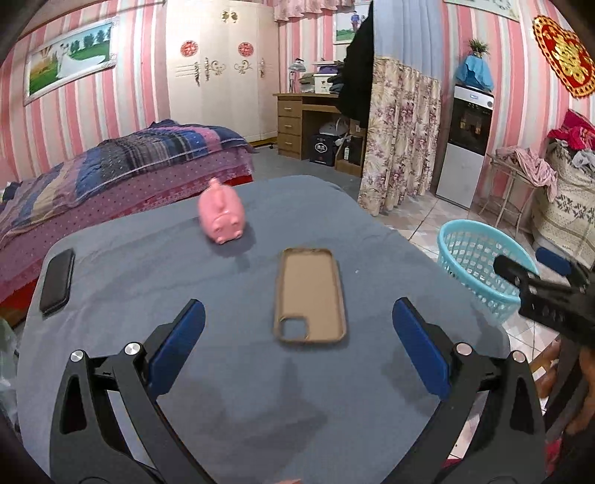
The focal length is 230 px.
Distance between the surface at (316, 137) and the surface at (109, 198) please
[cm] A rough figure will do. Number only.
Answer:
197
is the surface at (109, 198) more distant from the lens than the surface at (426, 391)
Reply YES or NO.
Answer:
YES
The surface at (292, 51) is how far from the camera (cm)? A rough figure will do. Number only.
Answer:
233
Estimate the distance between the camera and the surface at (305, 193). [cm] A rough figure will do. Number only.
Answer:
49
